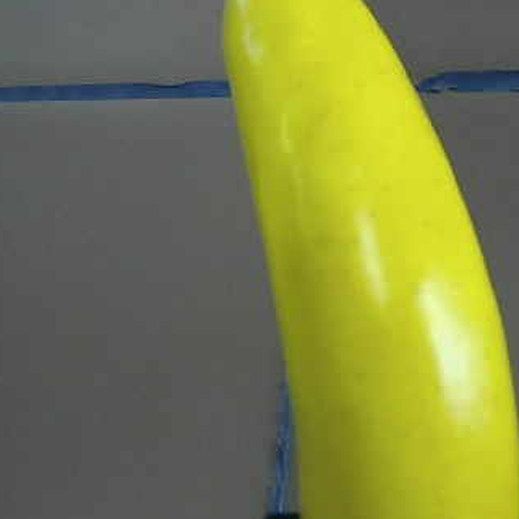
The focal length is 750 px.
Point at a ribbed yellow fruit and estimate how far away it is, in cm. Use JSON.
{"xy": [383, 294], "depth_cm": 11.6}
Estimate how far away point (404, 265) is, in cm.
11.8
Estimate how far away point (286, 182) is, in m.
0.13
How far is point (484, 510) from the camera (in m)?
0.11
